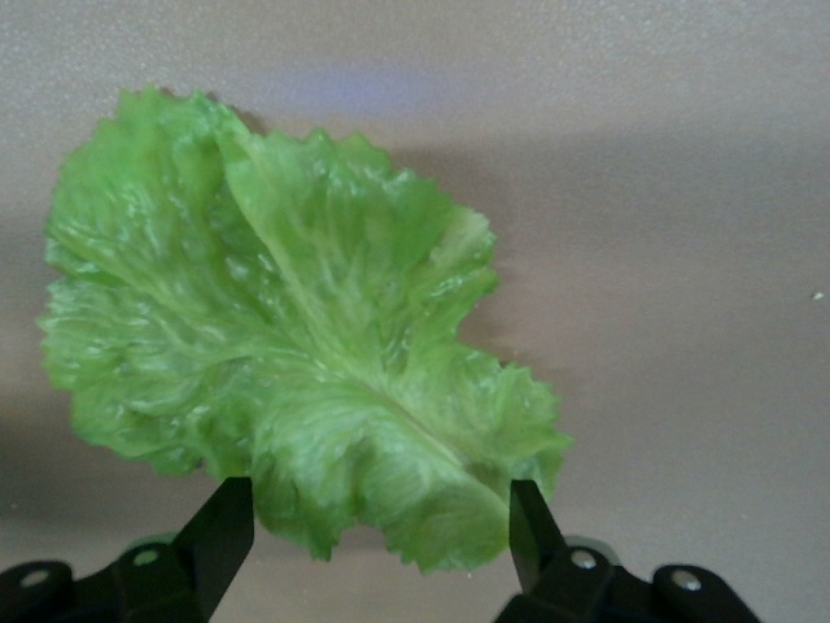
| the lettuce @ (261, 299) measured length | 148 millimetres |
